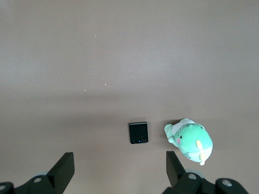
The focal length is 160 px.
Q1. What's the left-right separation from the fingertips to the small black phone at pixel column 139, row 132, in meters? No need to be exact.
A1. right: 0.05 m

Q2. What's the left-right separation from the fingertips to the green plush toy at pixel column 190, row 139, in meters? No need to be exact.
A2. right: 0.18 m

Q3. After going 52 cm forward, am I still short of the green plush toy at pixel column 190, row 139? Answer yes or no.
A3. no

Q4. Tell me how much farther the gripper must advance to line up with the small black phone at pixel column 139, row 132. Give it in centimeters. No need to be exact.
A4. roughly 43 cm

